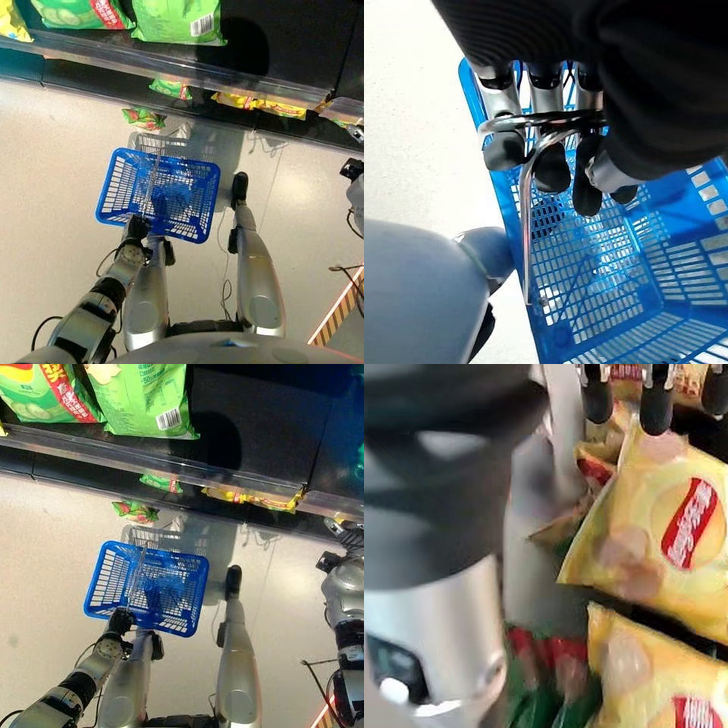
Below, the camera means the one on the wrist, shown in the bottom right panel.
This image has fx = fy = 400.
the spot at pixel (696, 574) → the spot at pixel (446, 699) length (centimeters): 28.4
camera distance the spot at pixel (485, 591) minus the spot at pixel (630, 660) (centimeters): -20.8
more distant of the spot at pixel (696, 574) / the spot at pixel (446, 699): spot at pixel (696, 574)
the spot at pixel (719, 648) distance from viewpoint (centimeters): 34.8
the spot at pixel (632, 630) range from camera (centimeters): 29.9
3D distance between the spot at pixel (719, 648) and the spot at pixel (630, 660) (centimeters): 11.4
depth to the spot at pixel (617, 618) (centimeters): 30.5
